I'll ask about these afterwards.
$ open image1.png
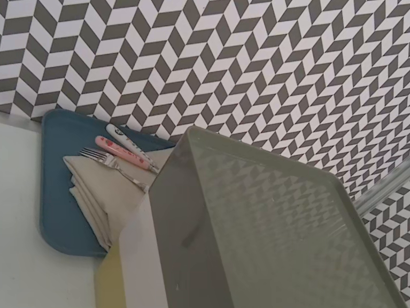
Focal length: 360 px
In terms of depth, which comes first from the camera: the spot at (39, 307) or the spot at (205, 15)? It looks like the spot at (39, 307) is nearer.
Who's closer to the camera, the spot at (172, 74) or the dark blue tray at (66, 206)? Going with the dark blue tray at (66, 206).
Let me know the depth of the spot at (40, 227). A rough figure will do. Around 39cm.
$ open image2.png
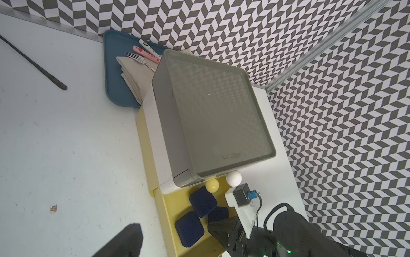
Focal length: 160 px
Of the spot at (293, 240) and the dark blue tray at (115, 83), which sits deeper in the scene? The dark blue tray at (115, 83) is farther.
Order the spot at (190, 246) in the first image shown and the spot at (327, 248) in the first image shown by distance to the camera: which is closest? It's the spot at (190, 246) in the first image shown.
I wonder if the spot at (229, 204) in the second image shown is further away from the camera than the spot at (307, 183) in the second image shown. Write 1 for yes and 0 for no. 0
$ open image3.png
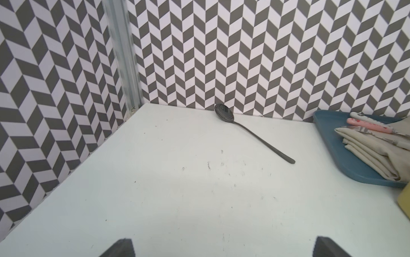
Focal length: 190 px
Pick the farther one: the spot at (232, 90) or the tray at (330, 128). My answer is the spot at (232, 90).
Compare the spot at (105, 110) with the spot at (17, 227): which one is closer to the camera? Looks like the spot at (17, 227).
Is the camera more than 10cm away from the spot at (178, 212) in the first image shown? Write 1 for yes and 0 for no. 1
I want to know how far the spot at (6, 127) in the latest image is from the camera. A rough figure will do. Approximately 25cm.
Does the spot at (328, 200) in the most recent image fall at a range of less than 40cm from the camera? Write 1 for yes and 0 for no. 1
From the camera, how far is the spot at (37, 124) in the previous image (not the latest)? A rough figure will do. That's 32cm.
